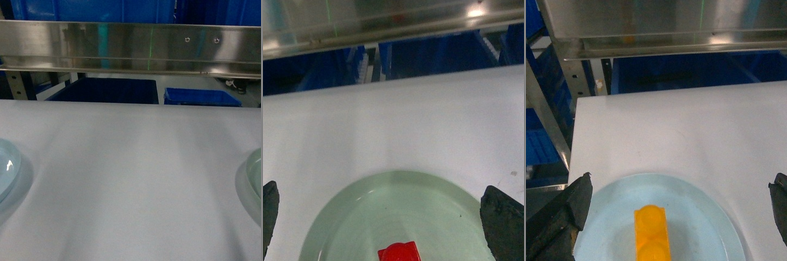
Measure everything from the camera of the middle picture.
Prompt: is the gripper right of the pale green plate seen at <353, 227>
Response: Yes.

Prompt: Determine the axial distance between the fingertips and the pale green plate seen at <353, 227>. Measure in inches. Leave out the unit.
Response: 3.7

